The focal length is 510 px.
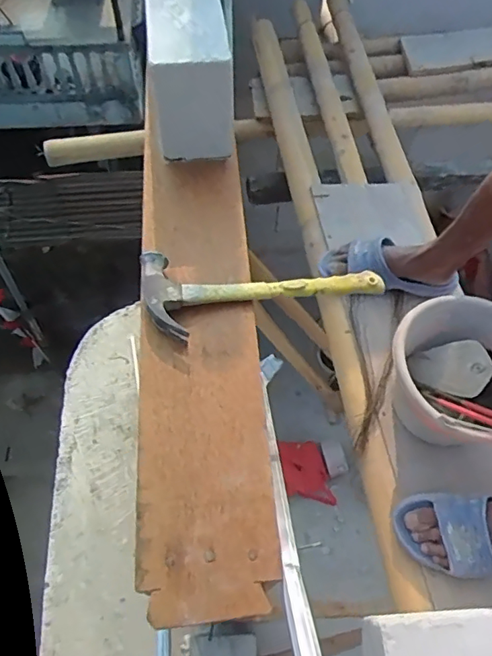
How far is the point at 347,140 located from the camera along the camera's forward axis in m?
1.226

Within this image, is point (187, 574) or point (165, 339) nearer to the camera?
point (187, 574)

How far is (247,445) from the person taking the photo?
1.680 ft

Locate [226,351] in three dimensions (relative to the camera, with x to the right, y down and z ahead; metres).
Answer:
(-0.022, 0.026, 0.569)

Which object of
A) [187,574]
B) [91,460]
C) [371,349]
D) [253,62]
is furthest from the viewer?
[91,460]

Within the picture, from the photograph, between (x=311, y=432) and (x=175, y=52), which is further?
(x=311, y=432)

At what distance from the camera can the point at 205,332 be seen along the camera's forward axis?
1.890ft

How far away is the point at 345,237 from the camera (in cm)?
109.8

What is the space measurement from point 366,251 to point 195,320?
0.499 meters

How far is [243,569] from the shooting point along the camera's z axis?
0.454m

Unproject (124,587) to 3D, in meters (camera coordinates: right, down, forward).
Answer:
(-0.515, 1.100, 2.146)

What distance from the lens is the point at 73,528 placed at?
7.295 feet

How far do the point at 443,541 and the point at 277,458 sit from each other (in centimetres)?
32.0

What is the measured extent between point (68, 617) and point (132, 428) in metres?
0.838

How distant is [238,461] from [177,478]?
62mm

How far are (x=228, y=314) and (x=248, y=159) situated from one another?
0.808 metres

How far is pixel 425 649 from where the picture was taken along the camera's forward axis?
606 millimetres

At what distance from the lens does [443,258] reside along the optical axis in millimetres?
876

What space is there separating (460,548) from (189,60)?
75.2 cm

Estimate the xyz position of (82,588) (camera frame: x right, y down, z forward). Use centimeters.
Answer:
(-68.7, 109.3, 212.2)

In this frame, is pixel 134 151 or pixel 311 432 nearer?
pixel 134 151

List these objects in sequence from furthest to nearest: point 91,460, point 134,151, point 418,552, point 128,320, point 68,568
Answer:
point 128,320, point 91,460, point 68,568, point 134,151, point 418,552

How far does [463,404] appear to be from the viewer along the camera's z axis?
0.782m
